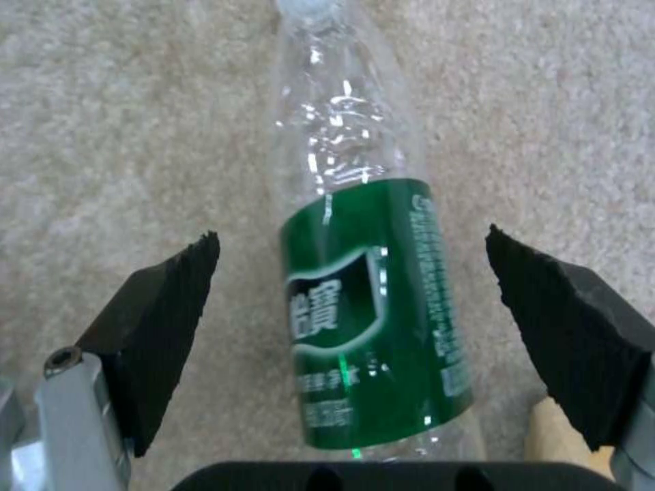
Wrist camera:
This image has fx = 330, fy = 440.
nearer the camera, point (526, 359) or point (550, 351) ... Point (550, 351)
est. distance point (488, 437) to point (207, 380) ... 12 cm
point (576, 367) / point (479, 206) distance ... 7 cm
